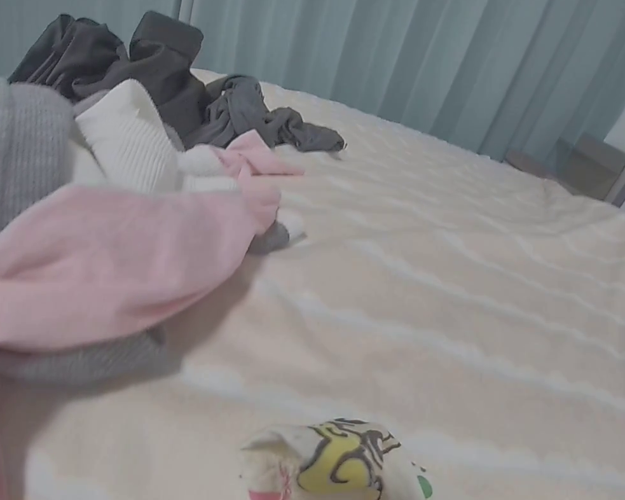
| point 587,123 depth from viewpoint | 112.9 centimetres. |
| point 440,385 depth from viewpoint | 17.0 centimetres. |
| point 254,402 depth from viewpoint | 14.0 centimetres. |
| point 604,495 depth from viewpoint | 10.4 centimetres. |
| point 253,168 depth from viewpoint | 36.8 centimetres. |
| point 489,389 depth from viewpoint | 17.6 centimetres. |
